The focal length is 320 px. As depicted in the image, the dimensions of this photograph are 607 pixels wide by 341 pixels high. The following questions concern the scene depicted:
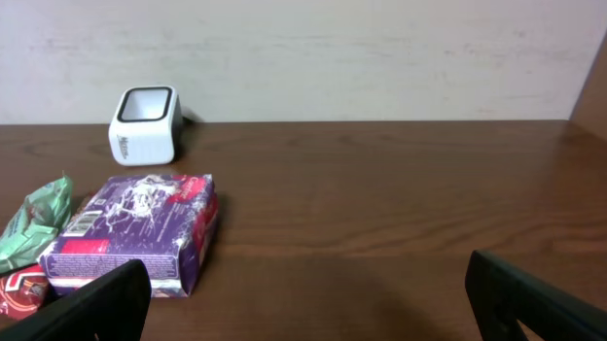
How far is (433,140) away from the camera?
0.55 meters

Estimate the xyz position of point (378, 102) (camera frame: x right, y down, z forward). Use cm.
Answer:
(14.3, -12.9, 60.1)

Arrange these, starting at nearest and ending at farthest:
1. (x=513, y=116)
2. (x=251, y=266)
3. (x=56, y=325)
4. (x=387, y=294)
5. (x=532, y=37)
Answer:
(x=56, y=325), (x=387, y=294), (x=251, y=266), (x=532, y=37), (x=513, y=116)

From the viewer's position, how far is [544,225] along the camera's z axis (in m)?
0.36

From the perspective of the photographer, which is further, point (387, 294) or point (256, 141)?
point (256, 141)

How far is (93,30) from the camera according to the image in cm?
52.3

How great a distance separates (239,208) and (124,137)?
0.21 m

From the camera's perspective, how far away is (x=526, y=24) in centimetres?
54.2

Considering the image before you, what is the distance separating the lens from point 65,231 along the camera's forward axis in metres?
0.27

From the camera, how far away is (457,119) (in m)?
0.62

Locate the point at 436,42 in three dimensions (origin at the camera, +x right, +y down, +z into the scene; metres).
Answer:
(0.232, -0.225, 0.550)

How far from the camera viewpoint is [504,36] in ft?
1.80

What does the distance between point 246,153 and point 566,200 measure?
1.458 feet

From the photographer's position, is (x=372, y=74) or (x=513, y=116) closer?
(x=372, y=74)

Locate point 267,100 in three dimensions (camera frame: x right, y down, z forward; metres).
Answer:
(-0.069, -0.132, 0.593)

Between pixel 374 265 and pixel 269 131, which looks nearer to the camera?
pixel 374 265

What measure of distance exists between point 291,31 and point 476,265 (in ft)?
1.70

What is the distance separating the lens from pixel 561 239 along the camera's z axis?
34.2 centimetres

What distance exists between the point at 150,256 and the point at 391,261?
8.67 inches

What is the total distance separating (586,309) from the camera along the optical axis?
0.06 metres

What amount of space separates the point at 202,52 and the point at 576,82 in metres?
0.69

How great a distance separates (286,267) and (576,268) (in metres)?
0.28

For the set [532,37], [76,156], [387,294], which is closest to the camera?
[387,294]
